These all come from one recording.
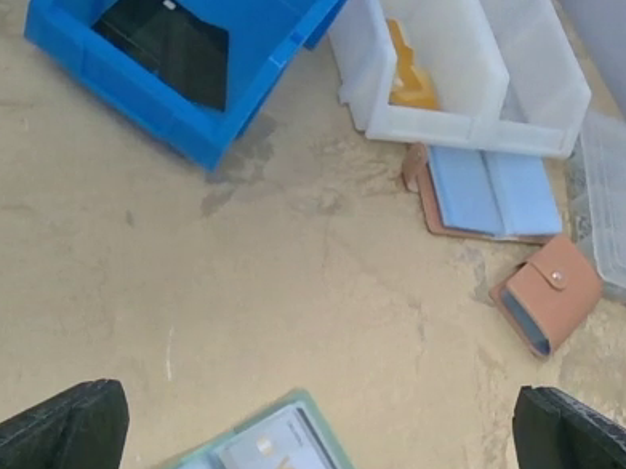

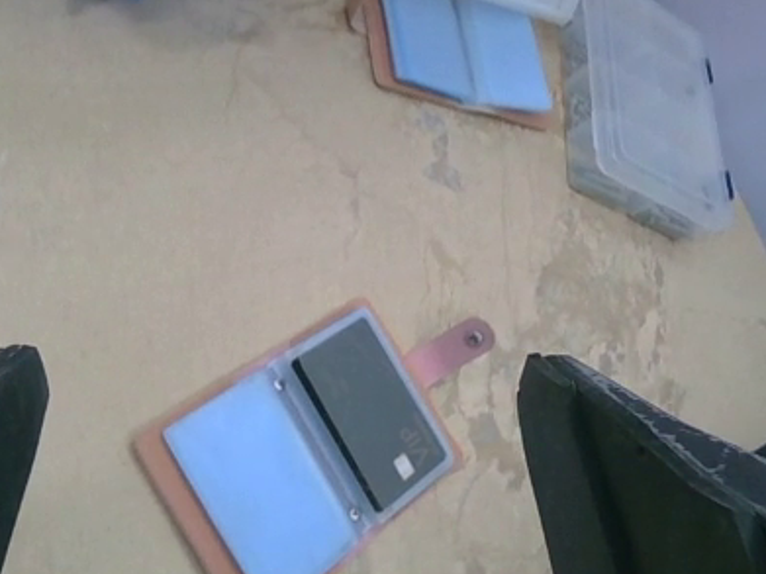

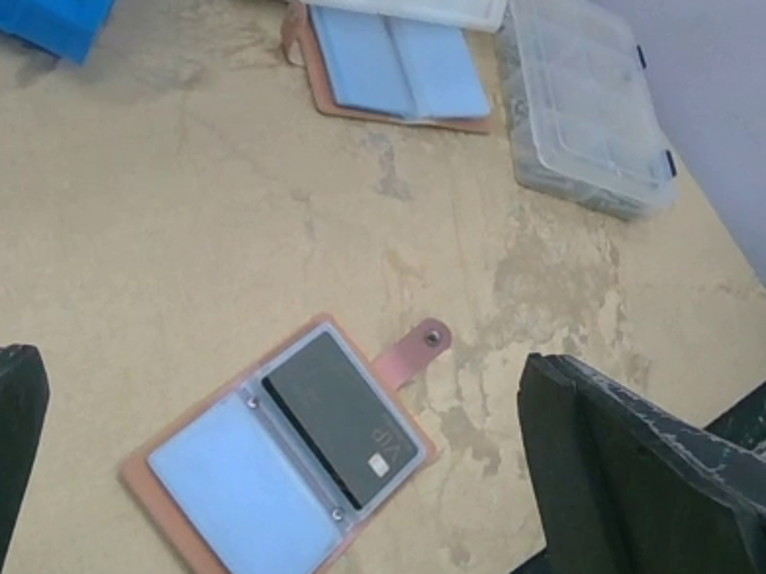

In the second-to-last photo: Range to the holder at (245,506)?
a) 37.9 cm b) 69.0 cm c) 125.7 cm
a)
